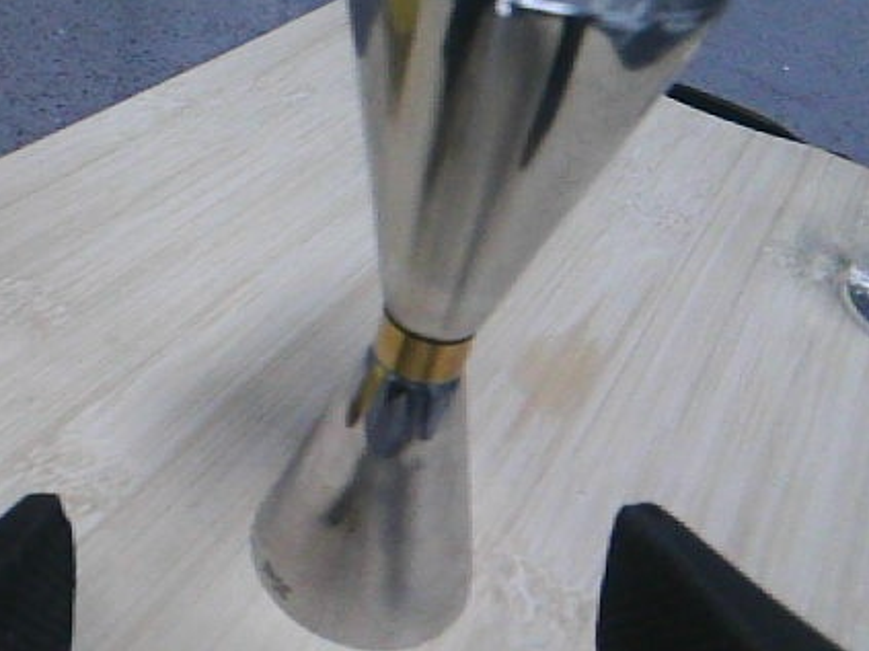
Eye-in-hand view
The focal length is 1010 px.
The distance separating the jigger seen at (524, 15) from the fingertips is 64 mm.
